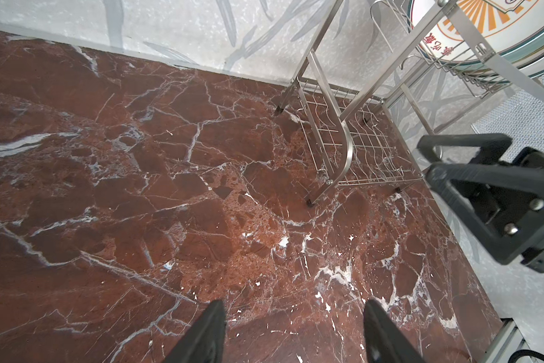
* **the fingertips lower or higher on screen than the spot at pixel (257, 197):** lower
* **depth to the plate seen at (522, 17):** 11 in
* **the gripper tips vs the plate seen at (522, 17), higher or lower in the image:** lower
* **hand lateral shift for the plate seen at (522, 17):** right 11 in
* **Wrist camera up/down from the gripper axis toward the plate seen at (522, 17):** up
